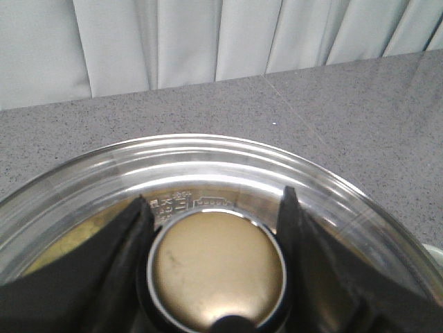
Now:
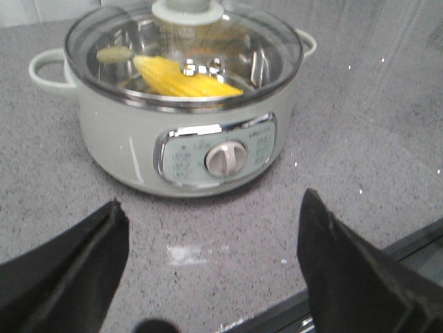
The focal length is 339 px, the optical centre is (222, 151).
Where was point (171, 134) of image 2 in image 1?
out of view
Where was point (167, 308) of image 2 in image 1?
out of view
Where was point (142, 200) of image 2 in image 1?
out of view
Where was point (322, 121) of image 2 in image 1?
out of view
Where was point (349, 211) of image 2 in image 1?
out of view
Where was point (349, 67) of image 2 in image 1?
out of view
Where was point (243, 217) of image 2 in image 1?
out of view
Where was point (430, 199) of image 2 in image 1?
out of view
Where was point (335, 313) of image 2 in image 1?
on the gripper
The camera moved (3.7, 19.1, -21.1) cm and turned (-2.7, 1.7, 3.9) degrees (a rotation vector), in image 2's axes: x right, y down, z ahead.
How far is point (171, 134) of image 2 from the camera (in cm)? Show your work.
Same point in image 1: out of view, so can't triangulate
Depth ≈ 28.7 cm
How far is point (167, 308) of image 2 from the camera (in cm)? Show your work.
Same point in image 1: out of view, so can't triangulate
Depth ≈ 29.4 cm
